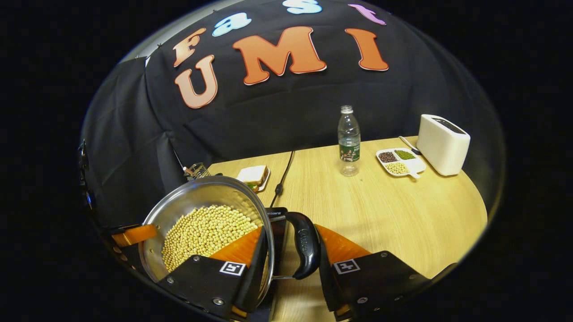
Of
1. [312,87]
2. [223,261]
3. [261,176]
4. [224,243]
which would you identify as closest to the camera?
[223,261]

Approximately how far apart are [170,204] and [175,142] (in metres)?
0.704

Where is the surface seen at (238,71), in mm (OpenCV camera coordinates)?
(-212, -453, 467)

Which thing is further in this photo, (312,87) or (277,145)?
(277,145)

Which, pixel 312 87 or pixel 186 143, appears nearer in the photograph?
pixel 312 87

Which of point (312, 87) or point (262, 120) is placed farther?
point (262, 120)

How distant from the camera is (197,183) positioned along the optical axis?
7.81 inches

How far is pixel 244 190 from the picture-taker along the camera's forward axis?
16.1 cm

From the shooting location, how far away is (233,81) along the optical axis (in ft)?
1.630

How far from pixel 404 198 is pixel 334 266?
1.070ft

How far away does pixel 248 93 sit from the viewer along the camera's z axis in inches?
21.04

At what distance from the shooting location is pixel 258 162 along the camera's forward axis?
0.591 m

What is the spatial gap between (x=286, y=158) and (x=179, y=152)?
68.9 centimetres

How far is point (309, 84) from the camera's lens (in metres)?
0.492

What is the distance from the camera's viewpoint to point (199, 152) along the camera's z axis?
73.4cm

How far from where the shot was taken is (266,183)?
1.471ft

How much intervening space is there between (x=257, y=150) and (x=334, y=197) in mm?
489

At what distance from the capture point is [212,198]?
8.14 inches

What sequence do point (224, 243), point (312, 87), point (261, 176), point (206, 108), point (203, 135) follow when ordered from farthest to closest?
point (203, 135), point (206, 108), point (312, 87), point (261, 176), point (224, 243)

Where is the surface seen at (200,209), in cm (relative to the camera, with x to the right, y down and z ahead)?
(-15.2, 8.9, 20.5)

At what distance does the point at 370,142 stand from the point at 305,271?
1.911 feet

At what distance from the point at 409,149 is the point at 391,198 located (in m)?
0.294

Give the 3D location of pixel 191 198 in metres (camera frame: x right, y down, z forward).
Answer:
(-0.168, 0.068, 0.202)
